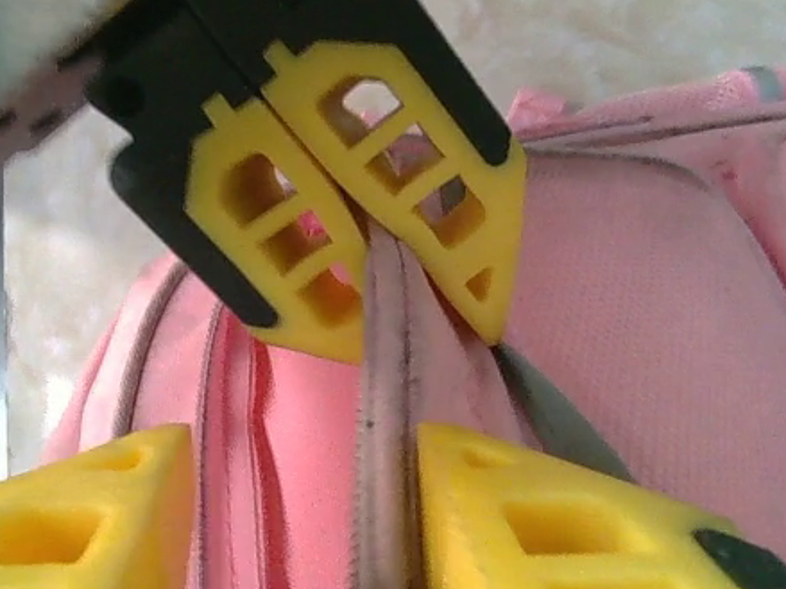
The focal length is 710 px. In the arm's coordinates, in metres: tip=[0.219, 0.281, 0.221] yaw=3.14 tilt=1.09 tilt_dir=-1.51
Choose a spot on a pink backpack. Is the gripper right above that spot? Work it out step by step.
Pink backpack: pixel (760, 151)
Where the gripper would land: below the image
Gap right in the image ~ 0.137 m
Gap up in the image ~ 0.114 m
Image right, in the arm's axes = (cos(yaw), sin(yaw)) = (cos(3.14), sin(3.14)) = (-1.000, 0.002)
Image up, in the arm's axes = (-sin(yaw), cos(yaw)) = (-0.002, -1.000)
Move = gap right * image right + gap up * image up = 0.137 * (-1.000, 0.002) + 0.114 * (-0.002, -1.000) = (-0.137, -0.114) m
Target = tip + move = (0.219, 0.281) + (-0.137, -0.114) = (0.082, 0.167) m
Length of the move = sqrt((-0.137)**2 + (-0.114)**2) = 0.178 m
Lined up (within 0.02 m)? 0.178 >= 0.02, so no
